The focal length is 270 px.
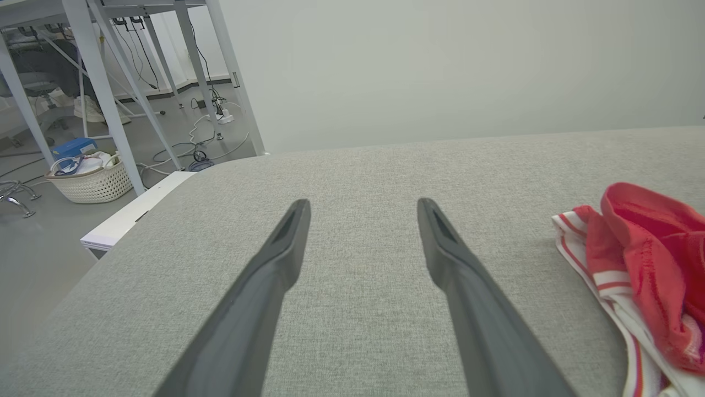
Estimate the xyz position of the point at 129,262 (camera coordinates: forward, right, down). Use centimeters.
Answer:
(28.8, -24.8, 8.2)

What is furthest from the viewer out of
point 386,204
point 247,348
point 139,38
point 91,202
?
point 139,38

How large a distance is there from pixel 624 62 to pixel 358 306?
77.1 cm

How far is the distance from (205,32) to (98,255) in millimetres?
2225

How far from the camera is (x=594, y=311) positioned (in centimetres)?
18.0

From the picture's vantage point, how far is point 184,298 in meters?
0.234

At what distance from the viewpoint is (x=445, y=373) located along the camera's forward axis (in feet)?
0.545

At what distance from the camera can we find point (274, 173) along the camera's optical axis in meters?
0.404

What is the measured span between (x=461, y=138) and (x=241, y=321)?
2.322ft

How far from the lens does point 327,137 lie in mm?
711

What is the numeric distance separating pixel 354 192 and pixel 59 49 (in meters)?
2.586

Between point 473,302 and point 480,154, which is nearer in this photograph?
point 473,302

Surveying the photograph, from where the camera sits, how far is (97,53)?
78.6 centimetres

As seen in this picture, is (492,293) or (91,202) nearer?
(492,293)

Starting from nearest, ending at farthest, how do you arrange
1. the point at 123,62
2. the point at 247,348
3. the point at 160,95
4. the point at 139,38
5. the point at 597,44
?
the point at 247,348
the point at 597,44
the point at 123,62
the point at 139,38
the point at 160,95

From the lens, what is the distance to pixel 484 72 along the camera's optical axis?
0.589 m

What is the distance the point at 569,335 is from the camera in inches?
6.75

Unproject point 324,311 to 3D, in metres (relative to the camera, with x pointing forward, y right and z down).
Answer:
(0.207, -0.022, 0.096)

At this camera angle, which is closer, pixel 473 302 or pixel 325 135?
pixel 473 302

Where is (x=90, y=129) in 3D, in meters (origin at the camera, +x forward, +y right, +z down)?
(1.982, -2.033, -0.453)

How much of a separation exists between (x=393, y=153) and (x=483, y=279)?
0.353 metres

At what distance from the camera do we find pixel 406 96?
632 mm

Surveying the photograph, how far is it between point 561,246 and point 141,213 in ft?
2.911
